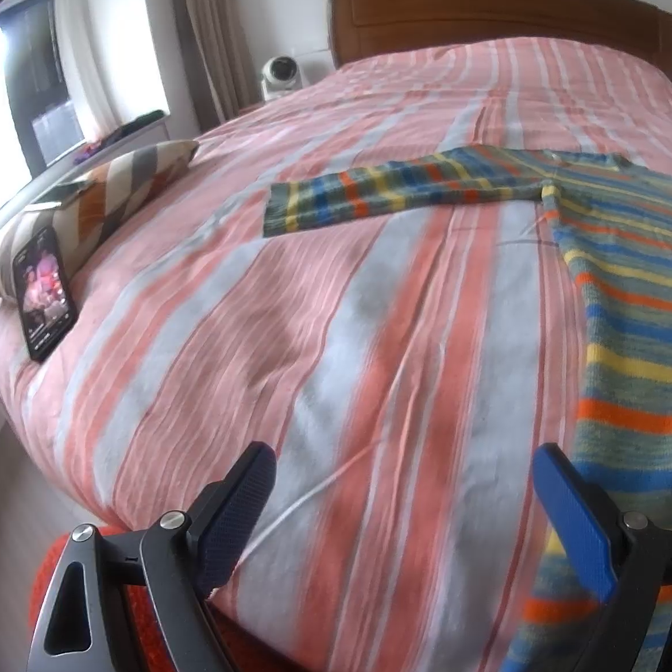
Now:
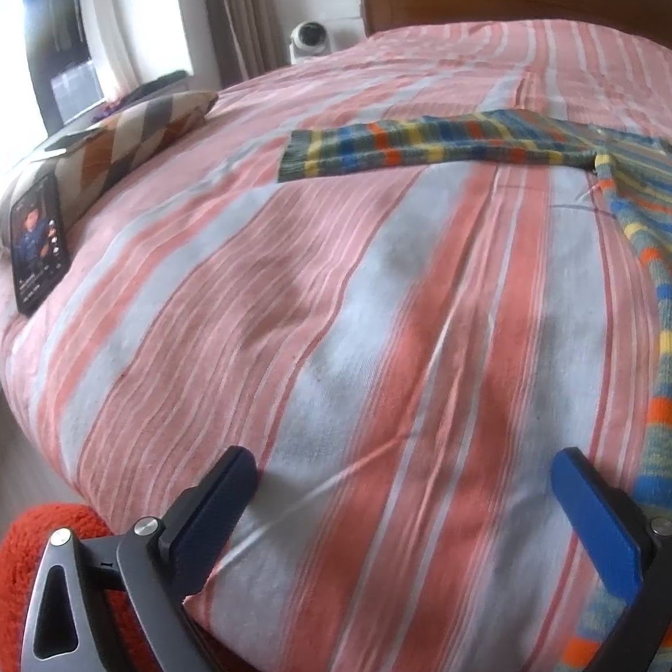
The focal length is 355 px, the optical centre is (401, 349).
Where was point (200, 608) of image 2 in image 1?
[227, 596]
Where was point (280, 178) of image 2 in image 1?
[264, 233]
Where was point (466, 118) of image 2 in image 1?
[427, 161]
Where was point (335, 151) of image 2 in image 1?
[311, 204]
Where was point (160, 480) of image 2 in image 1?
[188, 494]
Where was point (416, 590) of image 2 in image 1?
[395, 561]
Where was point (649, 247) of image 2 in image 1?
[582, 272]
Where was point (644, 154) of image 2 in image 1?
[596, 174]
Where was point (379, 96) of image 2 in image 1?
[348, 141]
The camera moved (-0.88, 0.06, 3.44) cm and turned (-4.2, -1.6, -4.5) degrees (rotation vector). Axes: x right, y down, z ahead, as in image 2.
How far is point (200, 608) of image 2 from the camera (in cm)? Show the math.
Same point in image 1: (227, 596)
Lens distortion: too large to triangulate
Depth by eye ~ 7.8 cm
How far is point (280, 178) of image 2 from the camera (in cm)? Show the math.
Same point in image 1: (264, 233)
Lens distortion: too large to triangulate
Depth by eye ~ 20.8 cm
